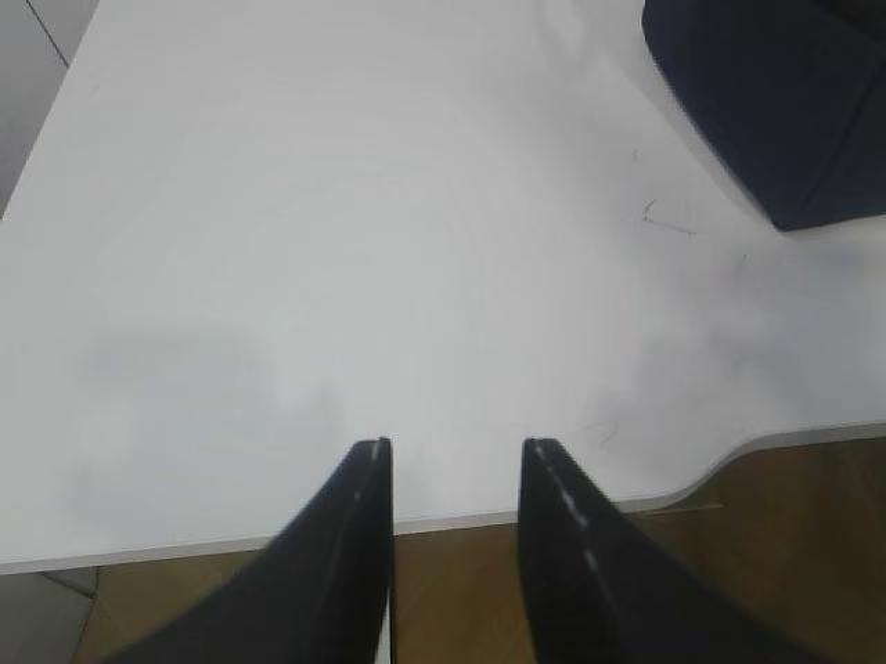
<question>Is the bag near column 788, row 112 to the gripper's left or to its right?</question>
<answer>Right.</answer>
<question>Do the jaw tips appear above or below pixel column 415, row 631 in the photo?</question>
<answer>Above.</answer>
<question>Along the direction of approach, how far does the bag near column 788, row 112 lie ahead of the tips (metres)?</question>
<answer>0.234 metres.</answer>
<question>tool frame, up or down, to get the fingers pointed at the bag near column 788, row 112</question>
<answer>Up.</answer>
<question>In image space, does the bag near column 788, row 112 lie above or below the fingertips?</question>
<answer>Above.</answer>
